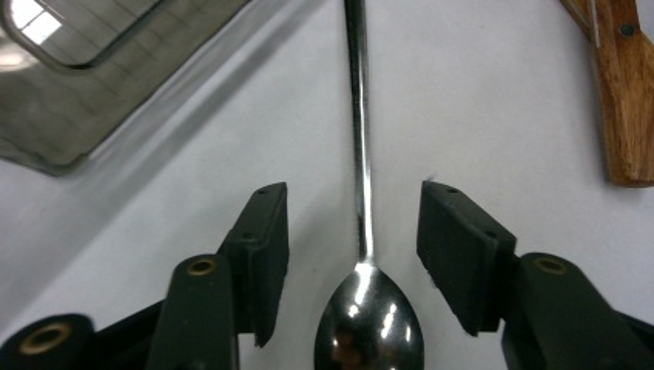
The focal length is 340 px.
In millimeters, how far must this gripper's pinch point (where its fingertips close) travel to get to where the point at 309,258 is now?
27

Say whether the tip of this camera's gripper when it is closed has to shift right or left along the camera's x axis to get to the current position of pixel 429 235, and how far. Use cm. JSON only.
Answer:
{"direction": "right", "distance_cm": 1.9}

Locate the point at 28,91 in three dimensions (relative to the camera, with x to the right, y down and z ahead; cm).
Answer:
(-8.4, -2.7, 9.4)

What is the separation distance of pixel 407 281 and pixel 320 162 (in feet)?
0.18

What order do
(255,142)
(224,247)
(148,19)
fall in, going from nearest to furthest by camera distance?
1. (224,247)
2. (148,19)
3. (255,142)

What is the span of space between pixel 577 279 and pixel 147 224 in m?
0.13

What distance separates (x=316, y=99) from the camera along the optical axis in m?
0.14

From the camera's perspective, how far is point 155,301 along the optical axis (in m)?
0.12

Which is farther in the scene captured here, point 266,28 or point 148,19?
point 266,28

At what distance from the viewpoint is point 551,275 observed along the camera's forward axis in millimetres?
62

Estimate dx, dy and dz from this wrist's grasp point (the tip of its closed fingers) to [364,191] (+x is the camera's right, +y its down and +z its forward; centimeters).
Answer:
(0.5, -0.5, 1.7)

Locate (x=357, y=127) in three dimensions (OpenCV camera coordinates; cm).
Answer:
(1.2, -2.4, 13.7)

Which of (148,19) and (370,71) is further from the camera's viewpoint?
(370,71)

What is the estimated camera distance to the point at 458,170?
134 millimetres

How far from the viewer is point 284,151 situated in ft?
0.44

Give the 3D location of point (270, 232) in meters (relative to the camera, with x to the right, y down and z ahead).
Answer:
(-0.013, 0.011, 0.076)

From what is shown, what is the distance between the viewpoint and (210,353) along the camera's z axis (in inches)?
1.83

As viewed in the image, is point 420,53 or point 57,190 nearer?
point 57,190

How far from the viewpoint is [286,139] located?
0.443ft

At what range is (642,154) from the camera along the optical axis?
0.12 meters

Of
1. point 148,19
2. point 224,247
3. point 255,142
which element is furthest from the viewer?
point 255,142

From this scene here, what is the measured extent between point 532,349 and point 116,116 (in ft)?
0.47

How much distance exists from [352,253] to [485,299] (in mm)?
60

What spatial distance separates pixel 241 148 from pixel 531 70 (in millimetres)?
131

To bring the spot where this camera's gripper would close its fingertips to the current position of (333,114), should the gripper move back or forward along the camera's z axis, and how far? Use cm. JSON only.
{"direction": "forward", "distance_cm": 2.5}

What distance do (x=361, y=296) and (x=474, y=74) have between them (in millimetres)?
108

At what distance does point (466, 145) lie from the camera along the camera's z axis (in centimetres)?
13.7
